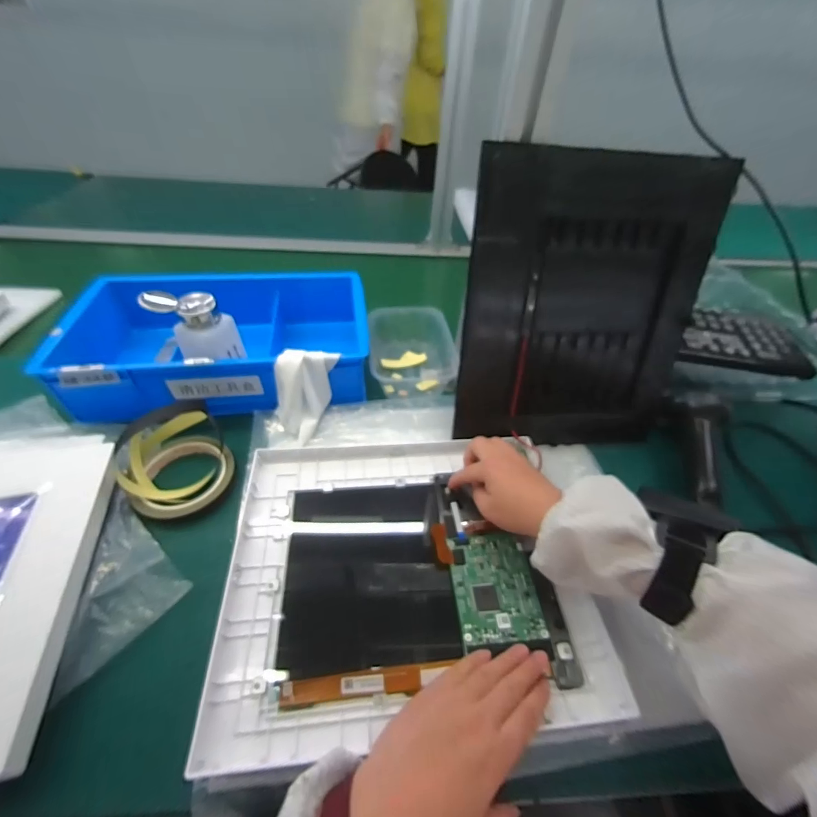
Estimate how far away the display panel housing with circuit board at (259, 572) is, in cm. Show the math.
Opposite edges: (197, 710), (639, 710)
Real size ≈ 40.7 cm
Size in pixels = 639 - 197 = 442 px
Focal length ≈ 380 px
Distance = focal length * real size / size in pixels = 380 * 40.7 / 442 = 35.0 cm
